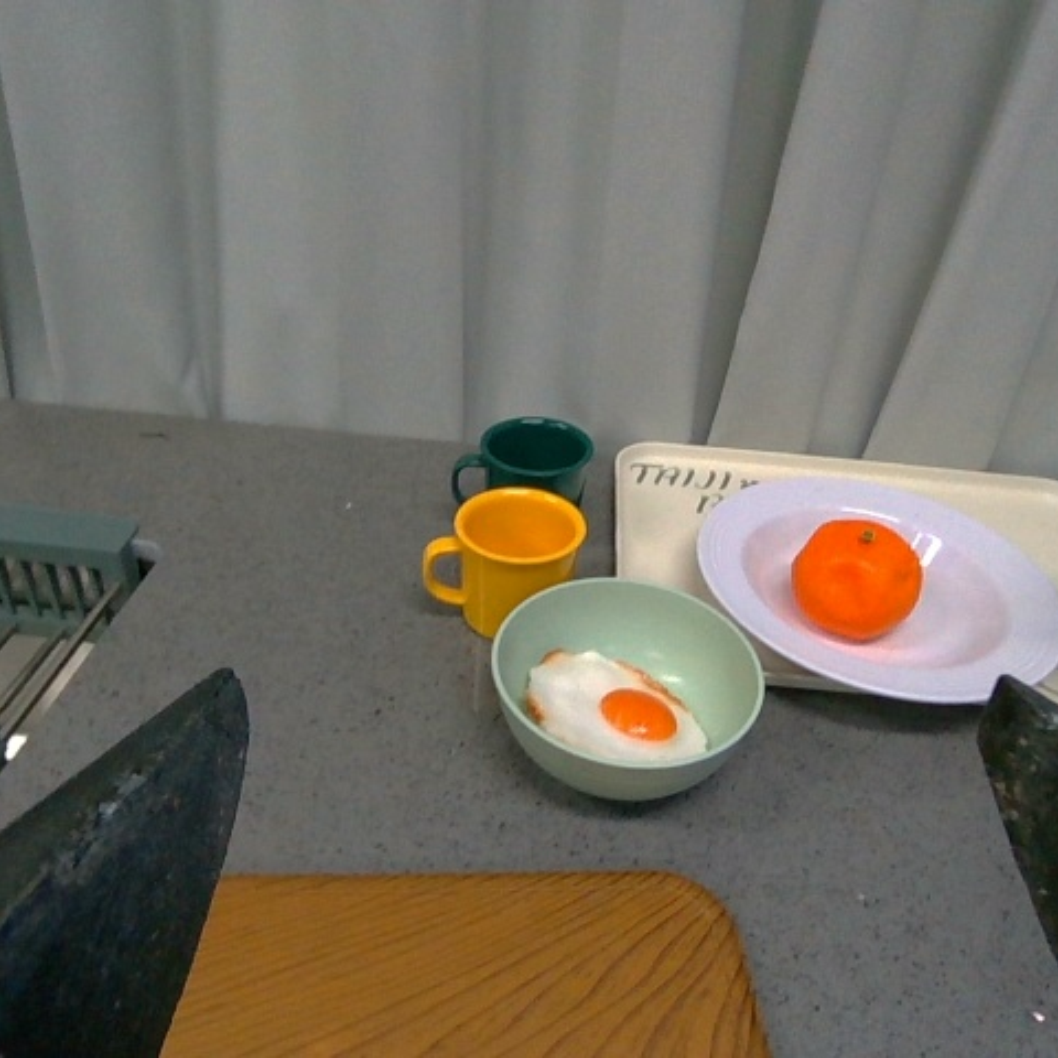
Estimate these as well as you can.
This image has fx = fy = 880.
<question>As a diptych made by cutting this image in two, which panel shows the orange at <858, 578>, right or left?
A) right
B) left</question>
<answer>A</answer>
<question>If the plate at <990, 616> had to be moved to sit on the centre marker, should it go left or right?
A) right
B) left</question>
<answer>B</answer>
